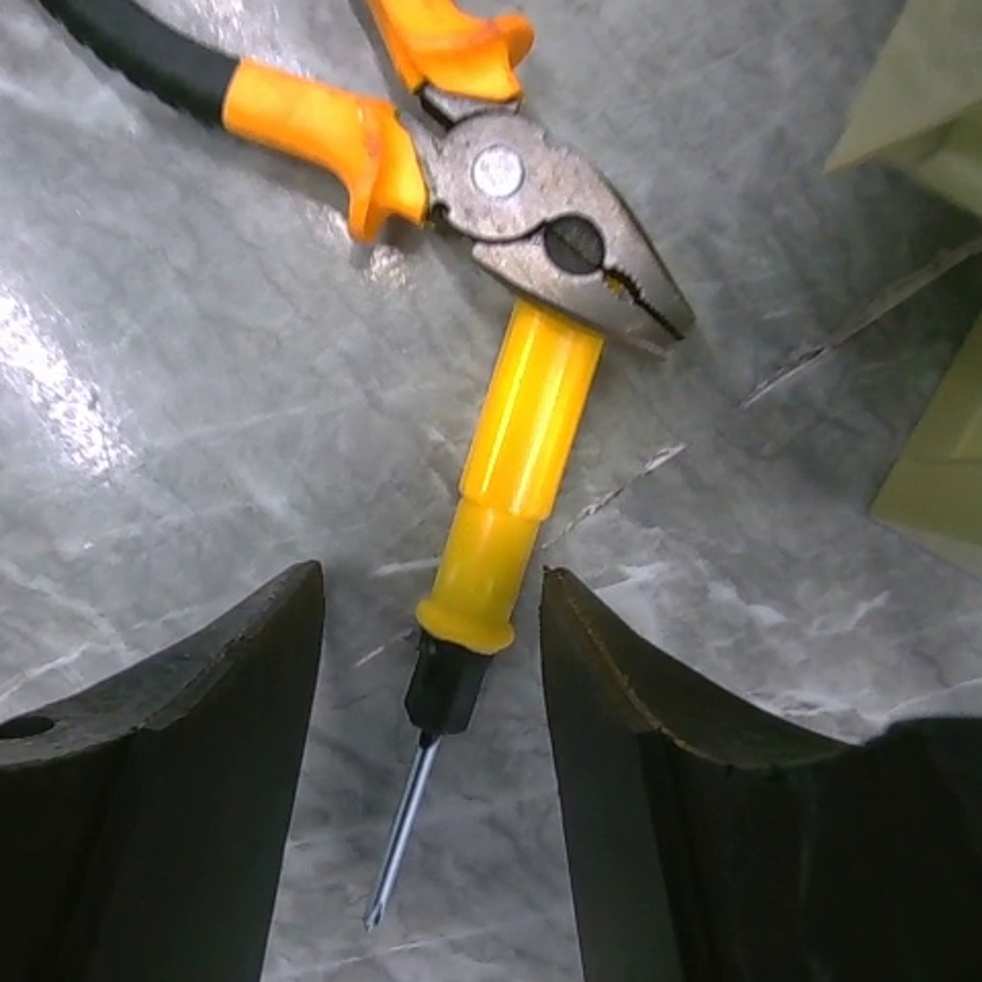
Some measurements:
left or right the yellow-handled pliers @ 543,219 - Right.
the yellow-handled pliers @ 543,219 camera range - 132mm.
